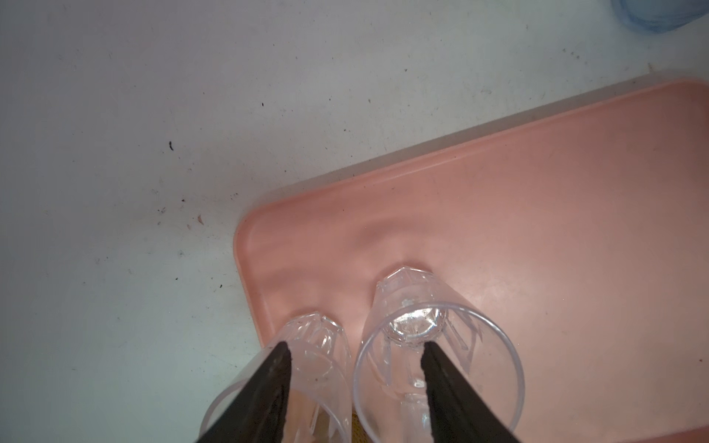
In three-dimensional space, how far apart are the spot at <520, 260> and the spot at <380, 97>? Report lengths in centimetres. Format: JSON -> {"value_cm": 16.7}
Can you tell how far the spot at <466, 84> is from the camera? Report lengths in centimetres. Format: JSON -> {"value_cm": 19.6}
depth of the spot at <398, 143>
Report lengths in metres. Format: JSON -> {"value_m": 0.203}
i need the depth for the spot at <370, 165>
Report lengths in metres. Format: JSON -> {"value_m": 0.206}
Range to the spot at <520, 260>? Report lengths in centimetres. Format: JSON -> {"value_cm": 20.2}
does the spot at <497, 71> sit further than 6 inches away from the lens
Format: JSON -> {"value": true}
